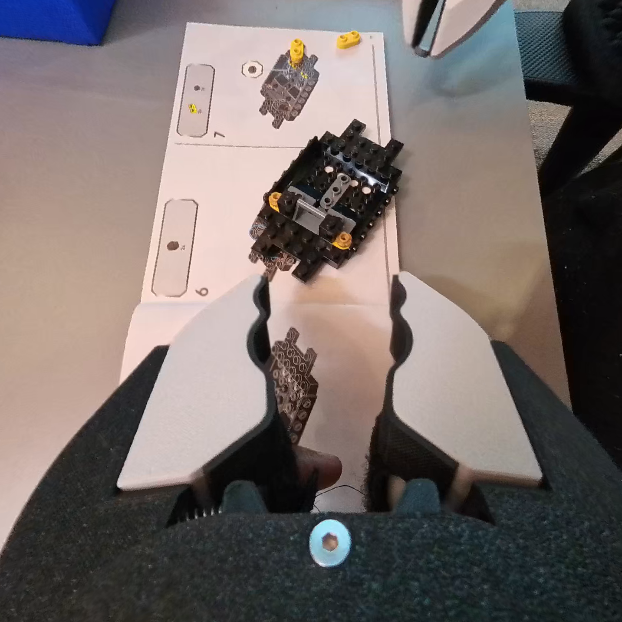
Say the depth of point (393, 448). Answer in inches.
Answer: Roughly 2.9 in from the viewpoint.
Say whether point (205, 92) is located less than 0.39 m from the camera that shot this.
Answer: yes
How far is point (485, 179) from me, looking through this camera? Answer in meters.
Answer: Its depth is about 0.193 m.
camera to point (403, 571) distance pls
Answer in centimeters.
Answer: Point (403, 571) sits about 4.7 cm away.
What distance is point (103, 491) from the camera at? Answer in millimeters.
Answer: I'd estimate 64 mm.
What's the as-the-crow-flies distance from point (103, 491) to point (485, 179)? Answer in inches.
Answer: Looks like 8.5 in.
